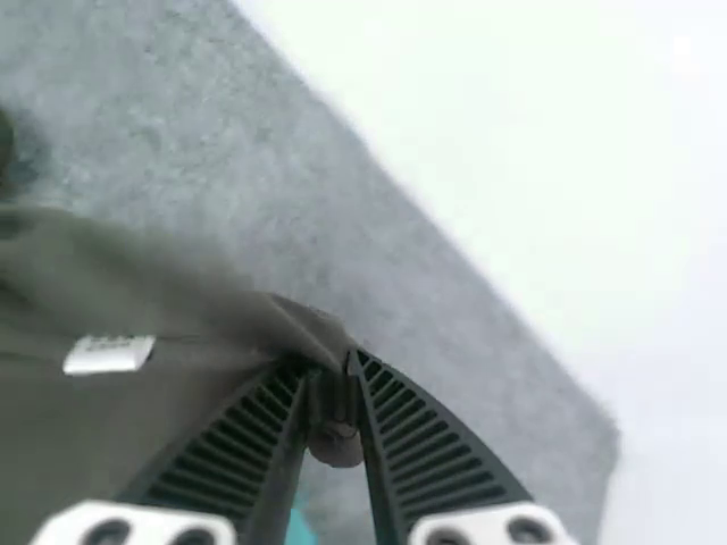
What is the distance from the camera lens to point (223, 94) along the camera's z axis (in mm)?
267

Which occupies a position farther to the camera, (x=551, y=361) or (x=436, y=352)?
(x=551, y=361)

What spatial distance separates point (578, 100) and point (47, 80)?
249 mm

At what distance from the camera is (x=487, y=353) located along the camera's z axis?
379 mm

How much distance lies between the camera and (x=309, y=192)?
0.968 ft

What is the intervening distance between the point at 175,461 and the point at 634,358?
387 mm

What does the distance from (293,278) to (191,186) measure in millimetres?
70

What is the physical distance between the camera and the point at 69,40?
0.222 meters

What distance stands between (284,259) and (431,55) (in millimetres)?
143

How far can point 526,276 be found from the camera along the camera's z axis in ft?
1.237

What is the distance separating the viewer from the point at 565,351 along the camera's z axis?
429mm

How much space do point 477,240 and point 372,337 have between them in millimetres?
120

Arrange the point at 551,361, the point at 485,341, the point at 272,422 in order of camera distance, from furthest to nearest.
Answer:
the point at 551,361 → the point at 485,341 → the point at 272,422

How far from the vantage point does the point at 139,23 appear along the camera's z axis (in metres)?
0.244

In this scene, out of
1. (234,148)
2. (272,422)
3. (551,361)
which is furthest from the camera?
(551,361)

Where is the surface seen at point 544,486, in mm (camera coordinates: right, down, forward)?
(133, 166, 400)

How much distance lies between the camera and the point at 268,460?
0.299 ft

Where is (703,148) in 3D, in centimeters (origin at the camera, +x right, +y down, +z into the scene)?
(16.5, -6.3, 25.8)

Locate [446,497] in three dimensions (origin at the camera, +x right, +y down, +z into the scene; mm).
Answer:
(12, 37, 84)

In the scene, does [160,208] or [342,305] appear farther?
[342,305]

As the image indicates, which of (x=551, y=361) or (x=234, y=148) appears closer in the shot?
(x=234, y=148)

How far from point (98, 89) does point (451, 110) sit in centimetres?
18.7

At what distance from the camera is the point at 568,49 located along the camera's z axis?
25.4cm
